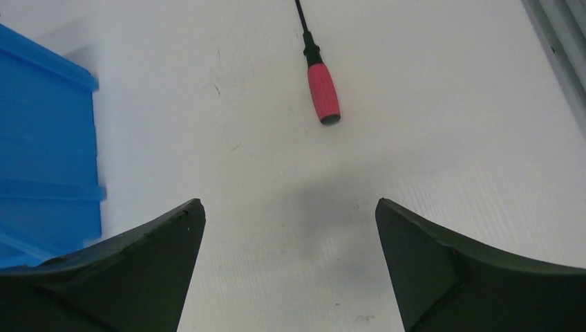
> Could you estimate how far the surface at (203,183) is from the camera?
30.8 cm.
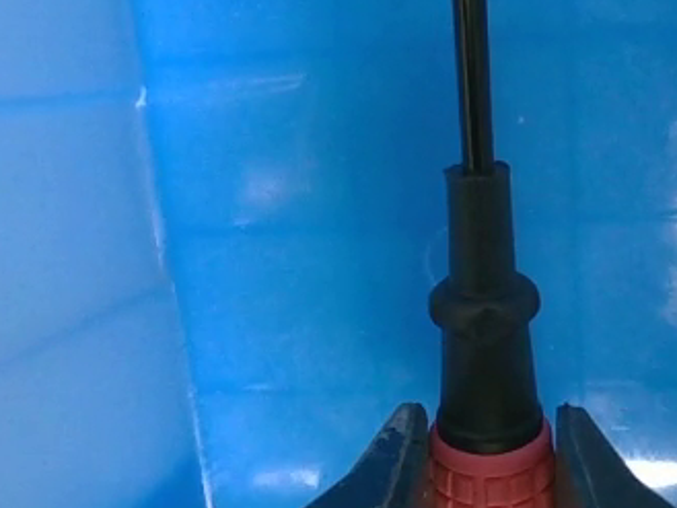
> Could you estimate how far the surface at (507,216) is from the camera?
12.9 cm.
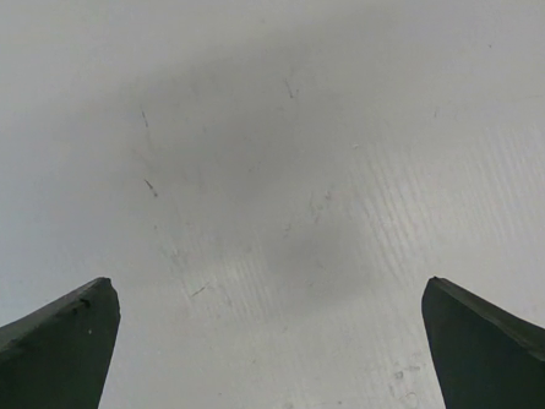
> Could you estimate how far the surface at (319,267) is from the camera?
31.8 cm.
